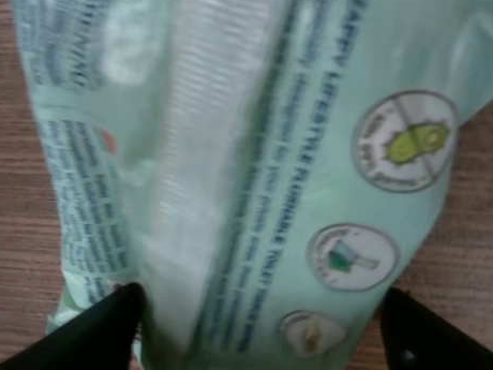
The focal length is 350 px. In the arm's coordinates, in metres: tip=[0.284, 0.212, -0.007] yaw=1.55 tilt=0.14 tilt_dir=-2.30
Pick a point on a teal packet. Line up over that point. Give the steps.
Teal packet: pixel (252, 200)
Where the gripper would land: (258, 303)
Error right in the picture ≈ 0.000 m
Error up in the picture ≈ 0.037 m
Picture right, in the arm's axes = (cos(yaw), sin(yaw)) = (cos(1.55), sin(1.55)) = (0.021, 1.000)
Picture up, in the arm's axes = (-sin(yaw), cos(yaw)) = (-1.000, 0.021)
Move = error right × picture right + error up × picture up = 0.000 × (0.021, 1.000) + 0.037 × (-1.000, 0.021) = (-0.037, 0.001) m
Target = tip + move = (0.284, 0.212) + (-0.037, 0.001) = (0.247, 0.213) m
Length of the move = √((-0.037)² + 0.001²) = 0.037 m
Lined up already (within 0.02 m)? 0.037 ≥ 0.02, so no
